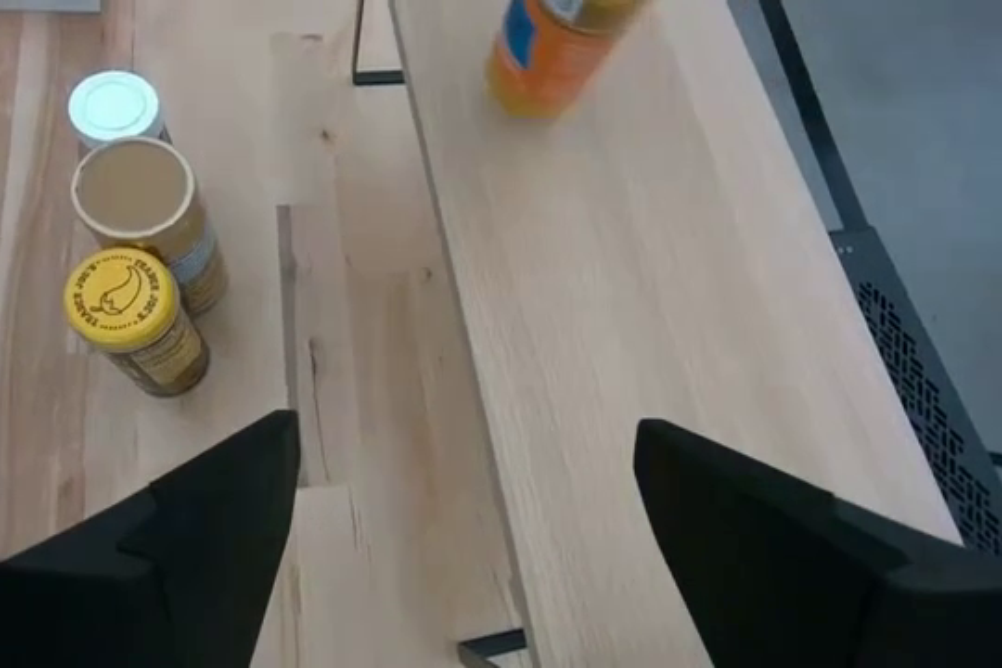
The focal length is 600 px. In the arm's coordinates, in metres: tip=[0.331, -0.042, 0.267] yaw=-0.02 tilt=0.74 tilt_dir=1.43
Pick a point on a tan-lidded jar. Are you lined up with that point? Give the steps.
Tan-lidded jar: at (134, 192)
Going straight down, the gripper lands at: (379, 537)
Gap right in the picture ≈ -0.134 m
Gap up in the picture ≈ 0.153 m
Picture right, in the arm's axes = (cos(yaw), sin(yaw)) = (cos(-0.02), sin(-0.02)) = (1.000, -0.020)
Picture up, in the arm's axes = (-sin(yaw), cos(yaw)) = (0.020, 1.000)
Move = gap right × picture right + gap up × picture up = -0.134 × (1.000, -0.020) + 0.153 × (0.020, 1.000) = (-0.131, 0.156) m
Goal = tip + move = (0.331, -0.042) + (-0.131, 0.156) = (0.200, 0.114) m
Length of the move = √((-0.131)² + 0.156²) = 0.204 m
Lined up (within 0.02 m)? 0.204 ≥ 0.02, so no
